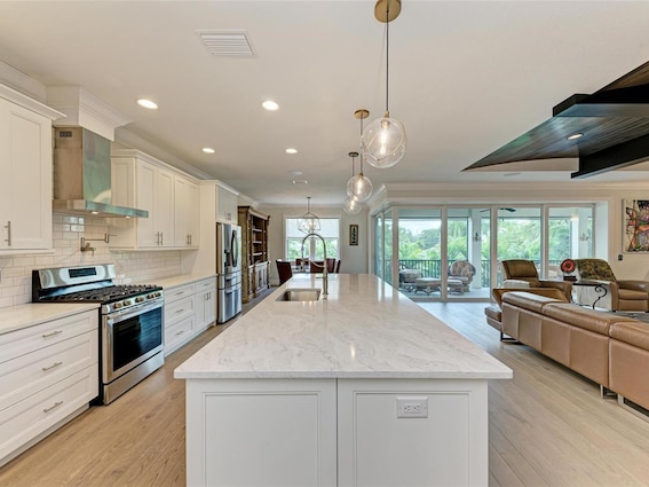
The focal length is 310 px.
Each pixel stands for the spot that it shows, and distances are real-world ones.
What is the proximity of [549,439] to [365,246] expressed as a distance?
783cm

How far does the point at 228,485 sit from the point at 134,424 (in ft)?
5.24

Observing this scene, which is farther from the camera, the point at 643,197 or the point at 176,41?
the point at 643,197

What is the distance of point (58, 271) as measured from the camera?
2.69 m

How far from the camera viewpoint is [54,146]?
105 inches

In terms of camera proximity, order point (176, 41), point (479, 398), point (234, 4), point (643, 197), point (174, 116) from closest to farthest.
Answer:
point (479, 398) < point (234, 4) < point (176, 41) < point (174, 116) < point (643, 197)

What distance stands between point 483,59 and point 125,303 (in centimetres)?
342

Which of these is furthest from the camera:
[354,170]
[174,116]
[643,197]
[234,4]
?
[643,197]

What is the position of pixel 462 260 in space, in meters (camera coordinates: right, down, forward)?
(3.20, 0.40, 6.95)

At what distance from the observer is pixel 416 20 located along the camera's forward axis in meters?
1.68

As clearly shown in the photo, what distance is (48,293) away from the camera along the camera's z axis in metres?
2.57

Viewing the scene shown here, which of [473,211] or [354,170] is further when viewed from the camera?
[473,211]

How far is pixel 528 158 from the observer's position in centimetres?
508

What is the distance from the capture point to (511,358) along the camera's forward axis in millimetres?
3530

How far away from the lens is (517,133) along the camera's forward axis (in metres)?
3.35

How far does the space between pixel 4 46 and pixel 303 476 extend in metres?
3.07

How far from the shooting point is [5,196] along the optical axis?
2069mm

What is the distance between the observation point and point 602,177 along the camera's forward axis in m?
5.68

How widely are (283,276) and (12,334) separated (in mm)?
6555

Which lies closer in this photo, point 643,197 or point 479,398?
point 479,398

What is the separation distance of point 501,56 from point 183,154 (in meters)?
3.89

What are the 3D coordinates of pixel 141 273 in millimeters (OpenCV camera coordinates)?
(-2296, 375, 3908)

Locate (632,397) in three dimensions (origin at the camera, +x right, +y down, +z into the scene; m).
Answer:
(2.31, 1.15, 2.23)
